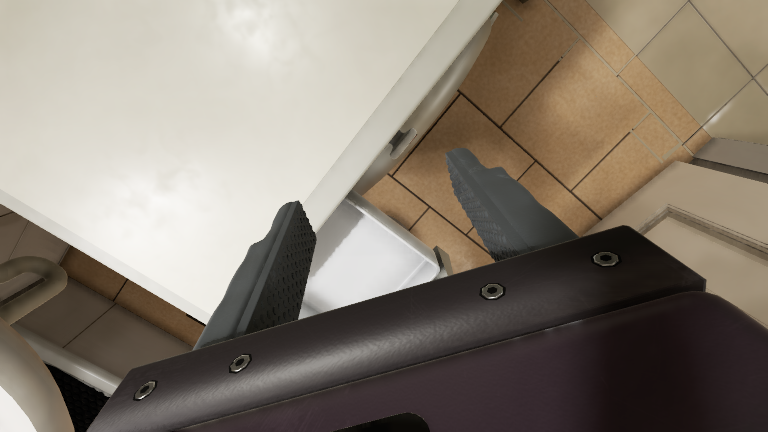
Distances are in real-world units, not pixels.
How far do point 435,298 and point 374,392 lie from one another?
2.2cm

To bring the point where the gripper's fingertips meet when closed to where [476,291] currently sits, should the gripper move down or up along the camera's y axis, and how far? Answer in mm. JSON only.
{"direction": "down", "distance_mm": 23}

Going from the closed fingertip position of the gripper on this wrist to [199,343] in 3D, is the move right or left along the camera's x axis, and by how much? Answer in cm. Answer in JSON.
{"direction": "left", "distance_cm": 4.8}

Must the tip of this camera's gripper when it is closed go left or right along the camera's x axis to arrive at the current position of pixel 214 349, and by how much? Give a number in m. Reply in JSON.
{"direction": "left", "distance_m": 0.033}

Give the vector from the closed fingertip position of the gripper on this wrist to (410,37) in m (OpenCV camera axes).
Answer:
(0.025, -0.140, 0.123)

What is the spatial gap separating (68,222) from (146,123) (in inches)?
5.26

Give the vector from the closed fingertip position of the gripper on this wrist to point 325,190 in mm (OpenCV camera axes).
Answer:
(-53, -15, 167)

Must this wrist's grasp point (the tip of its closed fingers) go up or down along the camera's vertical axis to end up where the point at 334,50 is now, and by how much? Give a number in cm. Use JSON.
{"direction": "up", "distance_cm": 13.0}

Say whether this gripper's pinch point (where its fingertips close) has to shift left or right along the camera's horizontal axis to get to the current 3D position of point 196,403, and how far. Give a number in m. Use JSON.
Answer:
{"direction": "left", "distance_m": 0.031}

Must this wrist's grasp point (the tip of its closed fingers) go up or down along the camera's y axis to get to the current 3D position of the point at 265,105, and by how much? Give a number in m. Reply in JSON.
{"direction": "up", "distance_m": 0.088}

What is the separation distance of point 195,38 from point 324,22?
108 mm

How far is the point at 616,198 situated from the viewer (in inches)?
49.40

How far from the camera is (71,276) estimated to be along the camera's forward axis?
1320mm

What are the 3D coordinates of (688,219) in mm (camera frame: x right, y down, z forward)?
(854, 10, 1032)

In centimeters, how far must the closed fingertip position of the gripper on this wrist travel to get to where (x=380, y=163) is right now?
37.9

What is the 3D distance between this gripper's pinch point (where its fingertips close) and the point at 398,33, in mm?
188

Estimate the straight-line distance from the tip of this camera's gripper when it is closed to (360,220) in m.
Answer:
0.296

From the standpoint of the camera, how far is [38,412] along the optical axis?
0.446 meters

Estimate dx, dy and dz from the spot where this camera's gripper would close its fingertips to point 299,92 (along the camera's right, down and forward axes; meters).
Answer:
(-0.071, -0.099, 0.136)

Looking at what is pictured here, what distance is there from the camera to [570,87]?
3.714 ft
